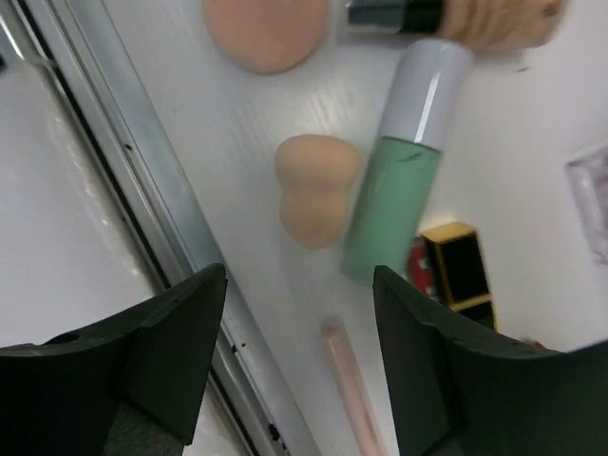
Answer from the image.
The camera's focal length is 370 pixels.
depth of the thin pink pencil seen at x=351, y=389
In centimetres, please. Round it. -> 22cm
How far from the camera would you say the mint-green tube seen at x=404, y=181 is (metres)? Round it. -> 0.17m
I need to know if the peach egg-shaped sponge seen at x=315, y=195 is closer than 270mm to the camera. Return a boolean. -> true
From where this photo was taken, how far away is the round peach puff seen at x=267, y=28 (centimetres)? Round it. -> 18cm
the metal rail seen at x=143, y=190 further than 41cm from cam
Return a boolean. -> false
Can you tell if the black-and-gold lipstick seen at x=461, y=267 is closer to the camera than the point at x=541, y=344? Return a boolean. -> true
